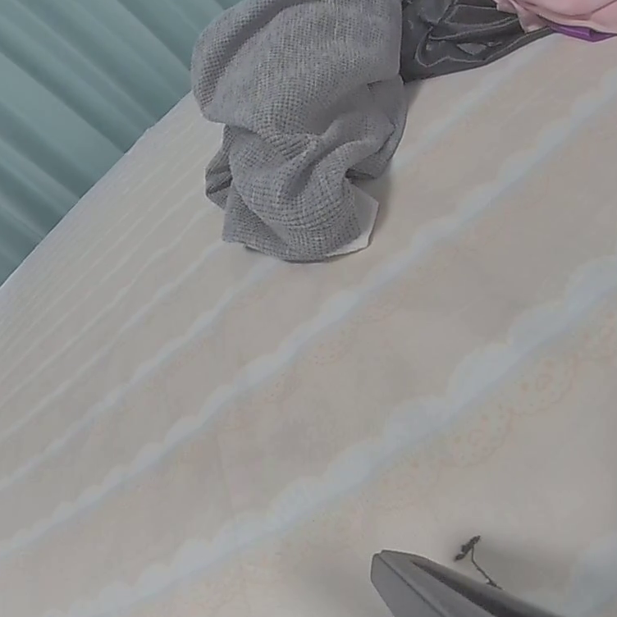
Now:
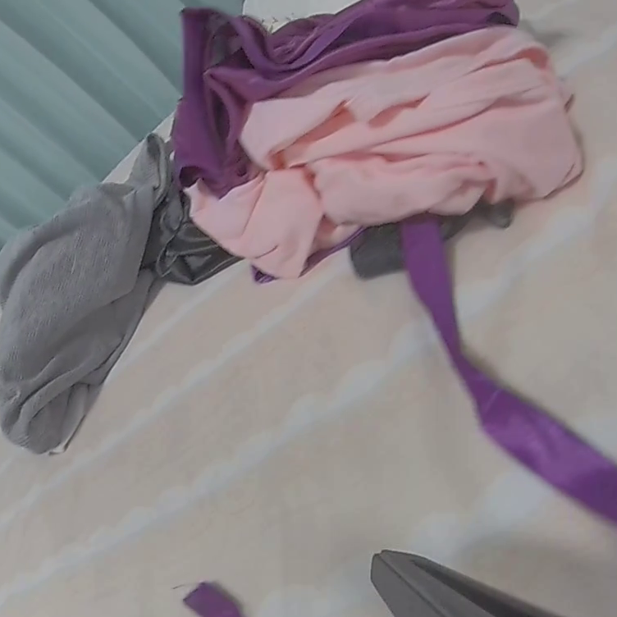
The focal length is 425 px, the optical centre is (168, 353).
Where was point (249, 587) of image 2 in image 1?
out of view
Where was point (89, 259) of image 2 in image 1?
[354, 26]
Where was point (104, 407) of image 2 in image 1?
[424, 181]
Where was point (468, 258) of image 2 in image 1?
out of view
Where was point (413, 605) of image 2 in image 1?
on the gripper
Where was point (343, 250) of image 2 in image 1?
out of view
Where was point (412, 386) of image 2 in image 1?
out of view
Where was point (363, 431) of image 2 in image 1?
out of view
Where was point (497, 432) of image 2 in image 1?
out of view
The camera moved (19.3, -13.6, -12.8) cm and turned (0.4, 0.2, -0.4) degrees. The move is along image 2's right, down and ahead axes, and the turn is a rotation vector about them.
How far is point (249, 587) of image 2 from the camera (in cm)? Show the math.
Match in image 1: out of view, so can't triangulate
Depth by eye ≈ 15.5 cm
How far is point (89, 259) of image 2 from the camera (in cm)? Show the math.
Match in image 1: (354, 26)
Lens distortion: too large to triangulate
Depth by eye ≈ 35.9 cm
